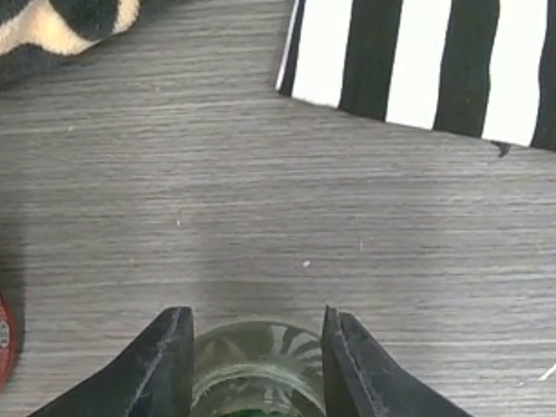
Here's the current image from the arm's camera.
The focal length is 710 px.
Operator: Give me the depth of the surface at x=337, y=252. Tell me briefly.
Robot: Depth: 0.280 metres.
Operator: Would the surface at x=87, y=89 be more than 0.1 metres from the camera in this shot? (Y/N)
Robot: Y.
Operator: i need the depth for the surface at x=113, y=29
Answer in a sentence.
Robot: It's roughly 0.261 metres from the lens.
Operator: Looking at this photo, what's the depth of the surface at x=171, y=115? Answer in a sentence.
Robot: It's about 0.291 metres away.
